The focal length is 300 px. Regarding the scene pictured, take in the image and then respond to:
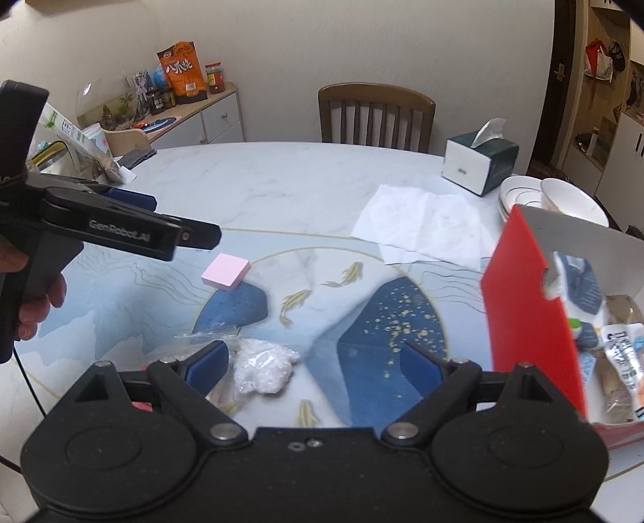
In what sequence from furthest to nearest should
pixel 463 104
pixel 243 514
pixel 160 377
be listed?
pixel 463 104 → pixel 160 377 → pixel 243 514

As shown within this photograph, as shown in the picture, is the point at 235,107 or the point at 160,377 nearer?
the point at 160,377

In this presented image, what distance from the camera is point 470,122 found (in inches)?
38.18

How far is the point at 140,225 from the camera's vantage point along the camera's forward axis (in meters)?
0.141

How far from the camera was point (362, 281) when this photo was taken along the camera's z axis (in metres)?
0.314

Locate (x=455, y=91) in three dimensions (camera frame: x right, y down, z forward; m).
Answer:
(0.532, -0.702, 0.903)

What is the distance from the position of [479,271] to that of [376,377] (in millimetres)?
185

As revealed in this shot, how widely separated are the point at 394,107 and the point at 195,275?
3.331 ft

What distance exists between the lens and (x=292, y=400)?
0.749 feet

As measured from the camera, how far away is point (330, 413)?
8.61 inches

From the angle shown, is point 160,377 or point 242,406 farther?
point 242,406

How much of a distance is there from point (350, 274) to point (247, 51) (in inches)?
44.48

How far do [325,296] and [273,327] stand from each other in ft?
0.206

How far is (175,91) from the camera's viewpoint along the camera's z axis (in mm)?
906

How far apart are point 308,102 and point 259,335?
1098mm

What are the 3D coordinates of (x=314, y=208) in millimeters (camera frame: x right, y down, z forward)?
(-2, -94, 414)

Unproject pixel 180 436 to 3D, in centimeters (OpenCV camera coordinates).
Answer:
(-2.8, 3.3, 5.1)

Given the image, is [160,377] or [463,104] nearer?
[160,377]

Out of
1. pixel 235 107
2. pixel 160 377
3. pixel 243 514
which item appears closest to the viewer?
pixel 243 514

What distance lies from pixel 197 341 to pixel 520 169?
1384 millimetres

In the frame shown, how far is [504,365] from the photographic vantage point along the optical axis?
0.696ft

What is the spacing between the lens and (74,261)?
36.8cm

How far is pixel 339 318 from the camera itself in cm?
28.4
